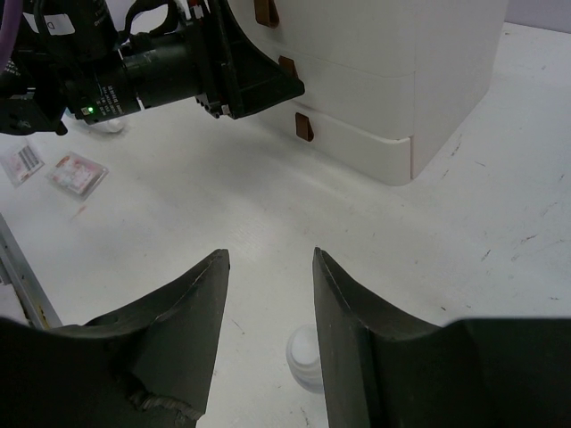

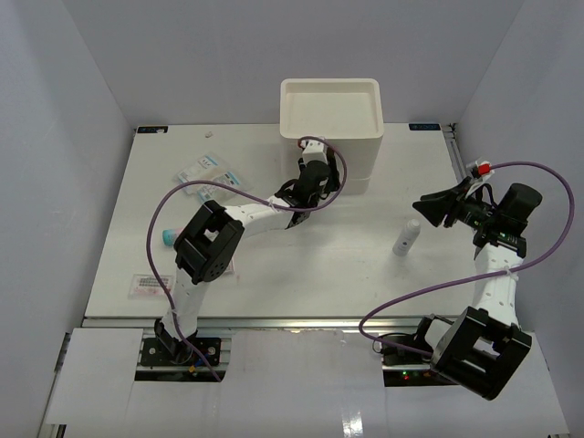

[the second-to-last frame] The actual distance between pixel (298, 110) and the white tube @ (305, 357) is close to 30.3 cm.
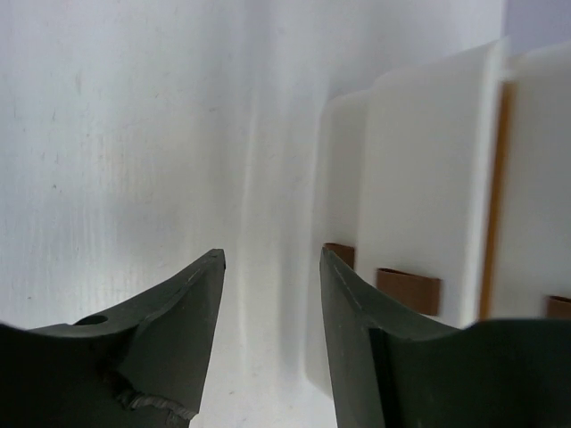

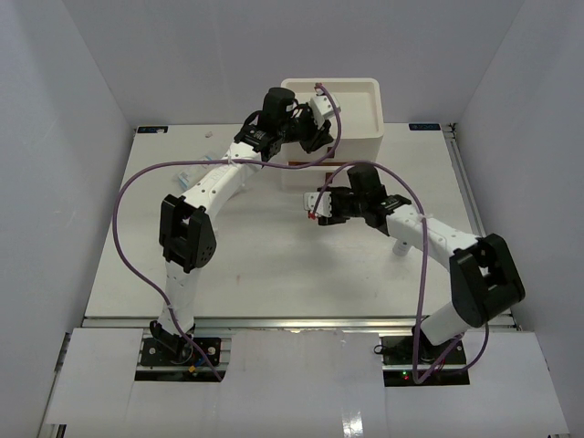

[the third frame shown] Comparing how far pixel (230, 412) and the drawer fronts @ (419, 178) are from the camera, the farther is pixel (230, 412).
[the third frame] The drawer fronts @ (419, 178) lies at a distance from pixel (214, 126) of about 14.4 cm.
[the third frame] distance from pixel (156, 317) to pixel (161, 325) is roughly 0.2 cm
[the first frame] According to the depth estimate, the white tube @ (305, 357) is 19.1 cm from the camera.
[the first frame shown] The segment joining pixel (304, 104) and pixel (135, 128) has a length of 36.4 cm.
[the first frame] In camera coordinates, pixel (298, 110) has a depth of 41.4 cm.
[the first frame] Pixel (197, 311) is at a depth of 9.7 cm.
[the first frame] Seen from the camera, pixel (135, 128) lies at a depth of 61.4 cm.
